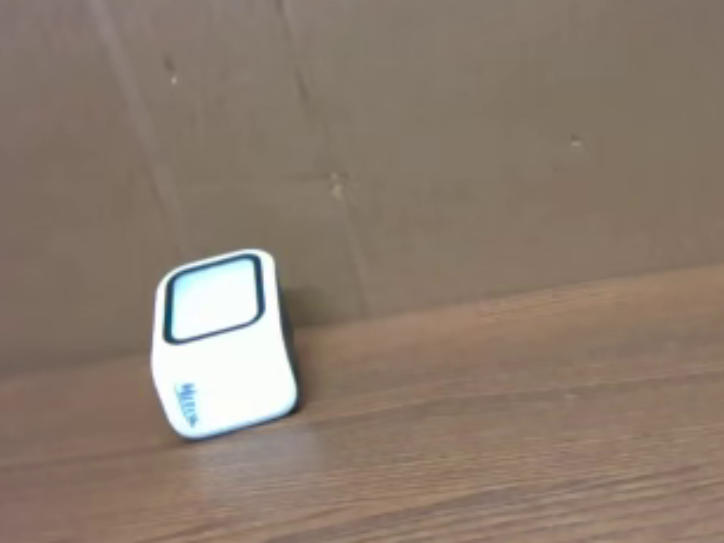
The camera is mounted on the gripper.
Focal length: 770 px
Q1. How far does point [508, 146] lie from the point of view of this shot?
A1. 23.4 inches

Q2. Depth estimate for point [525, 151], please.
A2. 23.4 inches

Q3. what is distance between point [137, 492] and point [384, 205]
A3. 11.3 inches

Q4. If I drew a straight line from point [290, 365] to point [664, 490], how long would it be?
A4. 10.7 inches

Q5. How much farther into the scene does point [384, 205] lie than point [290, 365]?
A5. 3.8 inches

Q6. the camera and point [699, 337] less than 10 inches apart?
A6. no

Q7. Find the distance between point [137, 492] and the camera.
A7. 19.9 inches

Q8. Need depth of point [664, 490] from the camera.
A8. 14.3 inches

